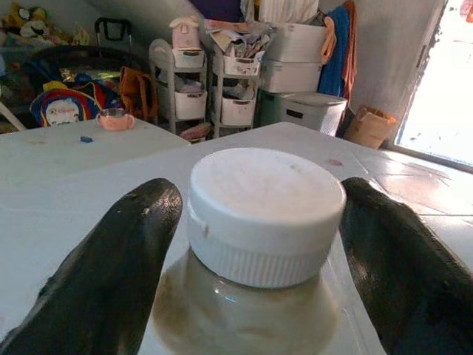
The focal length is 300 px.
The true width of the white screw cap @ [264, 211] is 1.4 in.
